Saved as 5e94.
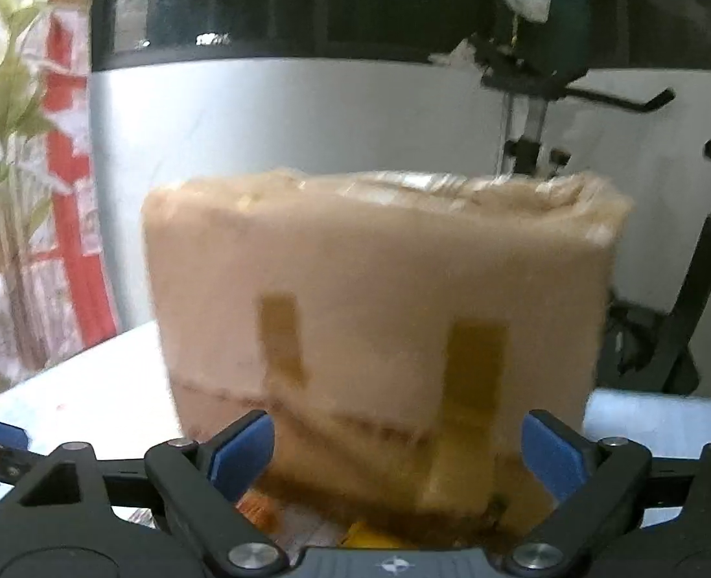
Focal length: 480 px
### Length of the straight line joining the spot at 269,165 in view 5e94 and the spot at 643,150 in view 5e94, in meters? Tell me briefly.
Close to 1.021 metres.

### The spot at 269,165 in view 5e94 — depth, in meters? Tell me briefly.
1.289 metres.

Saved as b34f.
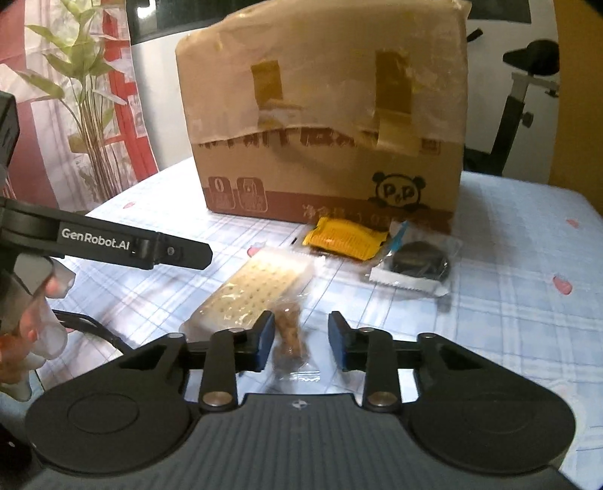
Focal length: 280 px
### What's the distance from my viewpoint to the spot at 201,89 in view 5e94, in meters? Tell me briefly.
The camera is 1.156 metres from the spot at 201,89 in view 5e94.

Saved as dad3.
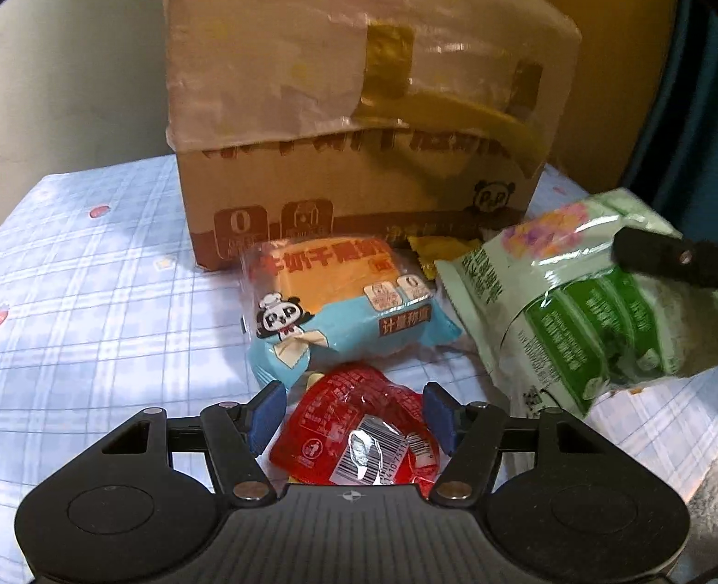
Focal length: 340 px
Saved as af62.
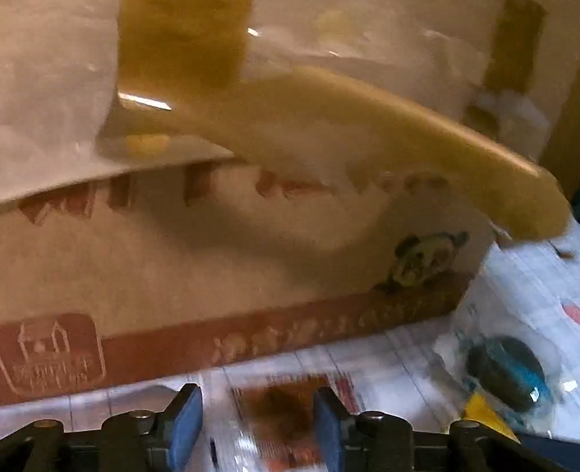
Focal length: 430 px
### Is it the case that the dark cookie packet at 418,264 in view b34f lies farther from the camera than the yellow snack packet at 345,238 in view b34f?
No.

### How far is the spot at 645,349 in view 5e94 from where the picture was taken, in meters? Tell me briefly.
Looks like 0.938 metres.

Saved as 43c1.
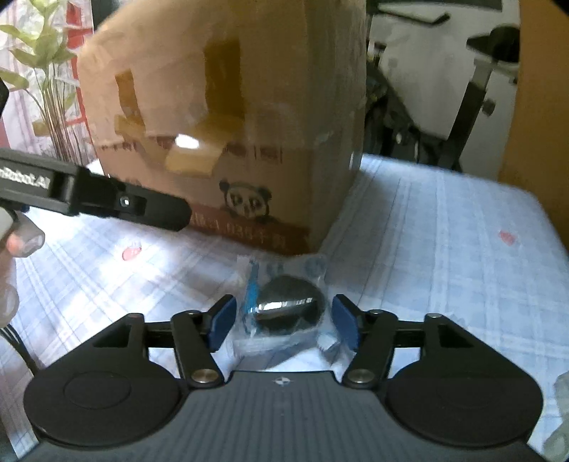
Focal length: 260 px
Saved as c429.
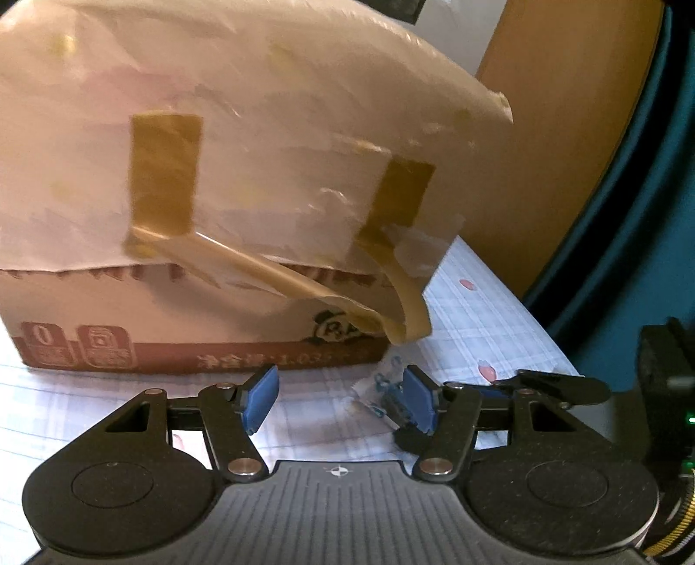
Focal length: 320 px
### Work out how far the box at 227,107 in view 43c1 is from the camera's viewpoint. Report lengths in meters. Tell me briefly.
0.154 metres.

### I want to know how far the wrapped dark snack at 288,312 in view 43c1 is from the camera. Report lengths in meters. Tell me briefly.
The camera is 0.130 metres from the wrapped dark snack at 288,312 in view 43c1.

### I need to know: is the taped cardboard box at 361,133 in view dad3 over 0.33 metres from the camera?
No.

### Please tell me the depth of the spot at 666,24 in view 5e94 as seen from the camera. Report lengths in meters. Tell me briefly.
Somewhere near 1.006 metres.

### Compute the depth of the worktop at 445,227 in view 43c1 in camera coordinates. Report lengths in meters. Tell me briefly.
That's 0.233 metres.

